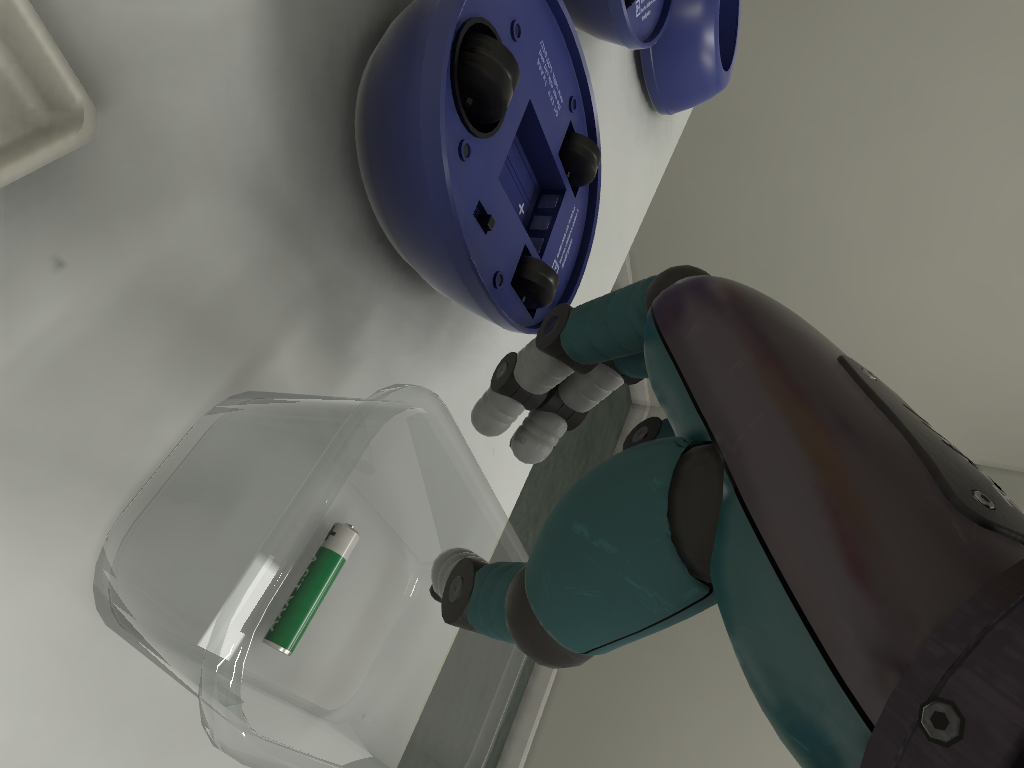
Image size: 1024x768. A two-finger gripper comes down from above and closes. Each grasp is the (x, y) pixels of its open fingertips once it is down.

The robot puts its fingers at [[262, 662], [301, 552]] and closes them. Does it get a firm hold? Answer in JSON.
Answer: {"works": false, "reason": "finger_hits_object"}

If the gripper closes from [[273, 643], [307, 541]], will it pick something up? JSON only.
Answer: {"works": false, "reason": "finger_hits_object"}

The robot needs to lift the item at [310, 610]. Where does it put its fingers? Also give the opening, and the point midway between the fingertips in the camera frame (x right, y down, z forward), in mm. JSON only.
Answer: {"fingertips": [[237, 692], [352, 481]], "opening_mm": 74, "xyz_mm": [-72, 66, 209]}

